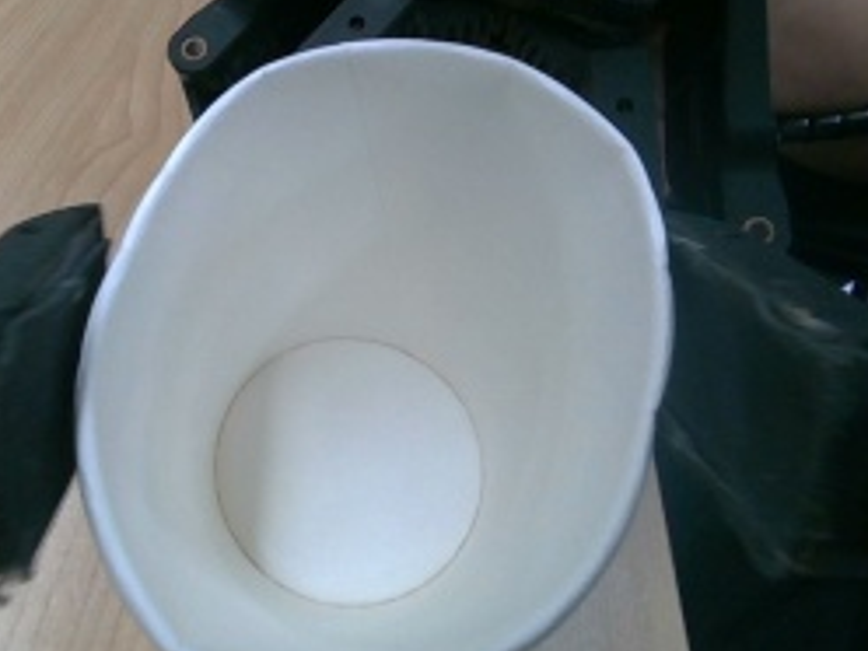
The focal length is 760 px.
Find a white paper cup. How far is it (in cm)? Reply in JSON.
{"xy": [379, 341], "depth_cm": 13.1}
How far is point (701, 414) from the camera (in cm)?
8.7
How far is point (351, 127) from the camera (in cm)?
10.5
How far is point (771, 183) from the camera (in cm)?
12.8
